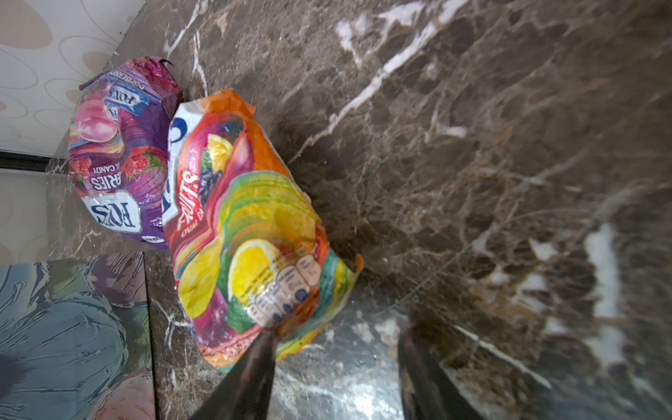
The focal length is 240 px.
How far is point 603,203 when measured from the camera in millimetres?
71

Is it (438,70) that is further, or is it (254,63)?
(254,63)

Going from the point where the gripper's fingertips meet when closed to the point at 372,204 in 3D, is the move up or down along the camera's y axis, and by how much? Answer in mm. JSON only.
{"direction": "up", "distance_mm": 53}

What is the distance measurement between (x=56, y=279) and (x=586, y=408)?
1.089 feet

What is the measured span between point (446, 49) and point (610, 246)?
83 millimetres

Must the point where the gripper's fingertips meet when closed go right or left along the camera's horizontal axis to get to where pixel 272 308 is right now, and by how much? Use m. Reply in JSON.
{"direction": "left", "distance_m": 0.023}

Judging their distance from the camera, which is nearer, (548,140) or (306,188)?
(548,140)

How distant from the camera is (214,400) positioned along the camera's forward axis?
6.1 centimetres

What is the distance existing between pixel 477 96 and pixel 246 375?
11.8cm

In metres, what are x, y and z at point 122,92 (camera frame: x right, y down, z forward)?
(-0.163, -0.083, 0.180)

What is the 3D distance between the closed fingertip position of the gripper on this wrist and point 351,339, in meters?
0.024

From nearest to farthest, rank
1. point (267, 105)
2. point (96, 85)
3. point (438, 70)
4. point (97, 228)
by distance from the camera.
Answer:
point (438, 70) < point (267, 105) < point (96, 85) < point (97, 228)

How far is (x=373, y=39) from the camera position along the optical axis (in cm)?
11.1

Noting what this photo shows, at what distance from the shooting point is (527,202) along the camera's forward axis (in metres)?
0.080

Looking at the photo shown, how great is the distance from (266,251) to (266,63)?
0.122 m

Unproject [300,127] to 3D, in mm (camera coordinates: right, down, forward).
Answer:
(-19, -43, 134)

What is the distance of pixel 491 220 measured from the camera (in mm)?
86

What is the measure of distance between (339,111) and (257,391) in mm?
113

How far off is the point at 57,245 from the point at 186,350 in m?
0.529

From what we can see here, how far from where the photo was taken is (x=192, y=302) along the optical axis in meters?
0.117

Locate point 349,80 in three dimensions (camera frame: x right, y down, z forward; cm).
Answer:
(0.8, -6.0, 11.8)

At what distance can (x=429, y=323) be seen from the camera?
3.81 inches

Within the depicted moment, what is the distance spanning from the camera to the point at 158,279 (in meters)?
0.232

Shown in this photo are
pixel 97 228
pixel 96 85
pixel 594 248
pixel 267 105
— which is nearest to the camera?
pixel 594 248

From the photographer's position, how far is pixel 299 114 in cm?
13.5

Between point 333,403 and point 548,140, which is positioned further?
point 333,403

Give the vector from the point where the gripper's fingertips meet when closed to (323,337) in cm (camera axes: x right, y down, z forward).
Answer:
(-0.7, 1.3, 3.0)
